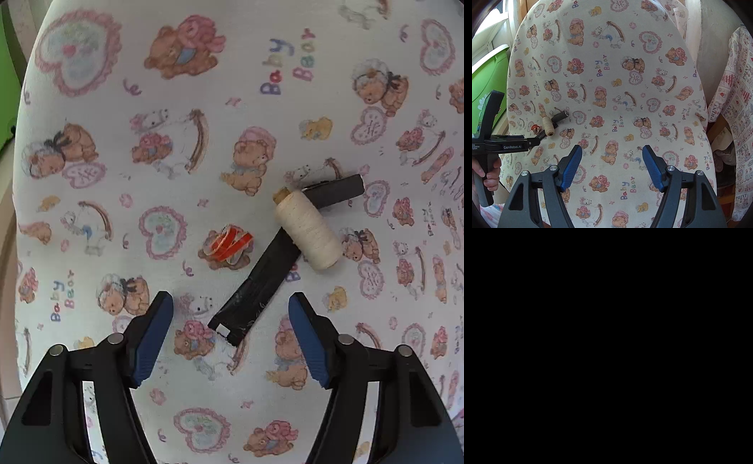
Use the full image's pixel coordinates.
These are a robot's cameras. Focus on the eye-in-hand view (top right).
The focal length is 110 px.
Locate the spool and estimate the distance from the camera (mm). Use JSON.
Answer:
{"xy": [548, 127], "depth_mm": 211}

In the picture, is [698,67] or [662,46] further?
[698,67]

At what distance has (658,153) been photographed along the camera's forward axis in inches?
6.76

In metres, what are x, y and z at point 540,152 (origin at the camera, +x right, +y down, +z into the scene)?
(-0.161, 0.076, 0.194)

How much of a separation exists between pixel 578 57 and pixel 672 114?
228mm

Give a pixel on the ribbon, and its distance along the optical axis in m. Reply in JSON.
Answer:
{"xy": [535, 129], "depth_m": 0.225}

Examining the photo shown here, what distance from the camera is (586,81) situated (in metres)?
0.18

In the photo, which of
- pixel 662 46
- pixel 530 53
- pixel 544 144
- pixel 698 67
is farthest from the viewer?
pixel 698 67

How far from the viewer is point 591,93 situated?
201 millimetres

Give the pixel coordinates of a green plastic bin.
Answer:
(489, 75)

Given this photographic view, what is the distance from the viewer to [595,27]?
11.3 cm

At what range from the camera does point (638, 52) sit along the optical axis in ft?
0.45

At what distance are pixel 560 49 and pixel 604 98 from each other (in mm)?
126

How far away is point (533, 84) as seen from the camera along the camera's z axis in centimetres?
19.4

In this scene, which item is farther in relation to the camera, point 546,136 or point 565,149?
point 546,136

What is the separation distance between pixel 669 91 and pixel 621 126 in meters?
0.12

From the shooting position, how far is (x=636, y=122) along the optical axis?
22.6 cm

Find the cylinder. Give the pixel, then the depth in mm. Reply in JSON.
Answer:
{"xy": [560, 117], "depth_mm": 231}

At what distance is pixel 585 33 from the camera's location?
0.12 meters

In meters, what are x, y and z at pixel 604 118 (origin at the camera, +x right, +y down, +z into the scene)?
(-0.018, 0.001, 0.237)

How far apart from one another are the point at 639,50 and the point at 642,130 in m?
0.15
